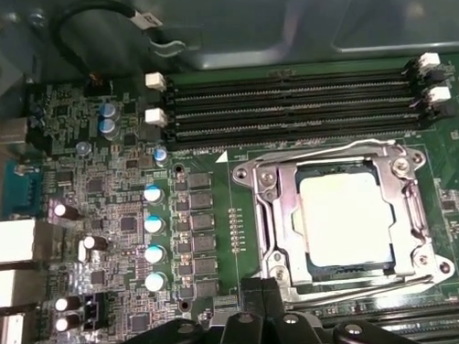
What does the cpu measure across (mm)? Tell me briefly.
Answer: Probably around 49 mm.
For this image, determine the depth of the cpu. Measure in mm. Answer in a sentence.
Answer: I'd estimate 175 mm.
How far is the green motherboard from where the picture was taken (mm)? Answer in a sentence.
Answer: The depth is 184 mm.
